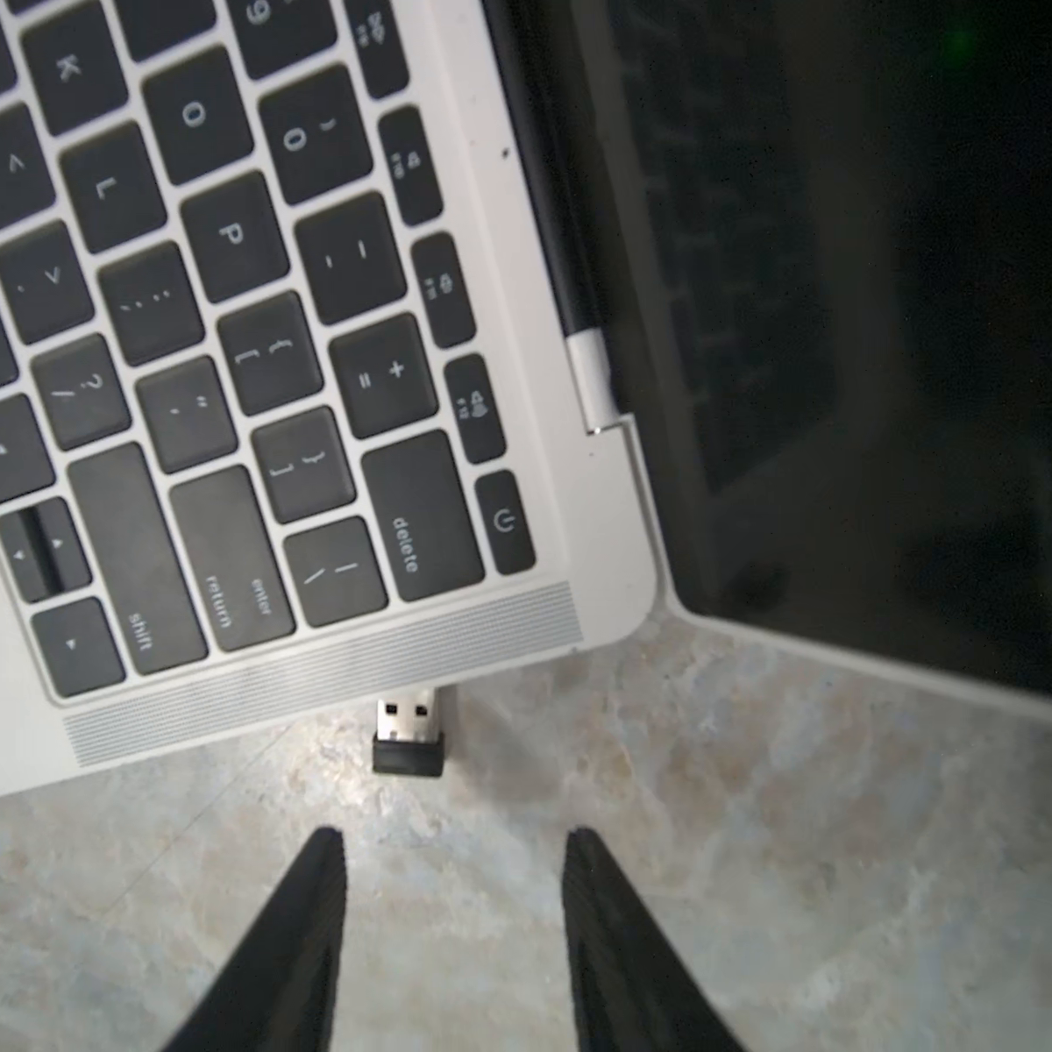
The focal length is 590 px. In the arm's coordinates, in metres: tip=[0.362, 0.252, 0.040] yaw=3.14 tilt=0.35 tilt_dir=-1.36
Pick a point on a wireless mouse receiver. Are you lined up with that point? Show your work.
Wireless mouse receiver: pixel (411, 734)
Where the gripper would land: (475, 767)
Error right in the picture ≈ -0.013 m
Error up in the picture ≈ 0.009 m
Picture right, in the arm's axes = (cos(yaw), sin(yaw)) = (cos(3.14), sin(3.14)) = (-1.000, 0.002)
Picture up, in the arm's axes = (-sin(yaw), cos(yaw)) = (-0.002, -1.000)
Move = error right × picture right + error up × picture up = -0.013 × (-1.000, 0.002) + 0.009 × (-0.002, -1.000) = (0.013, -0.009) m
New position = tip + move = (0.362, 0.252) + (0.013, -0.009) = (0.375, 0.243) m
Distance to move = √(0.013² + (-0.009)²) = 0.016 m
Lined up (within 0.02 m)? 0.016 < 0.02, so yes
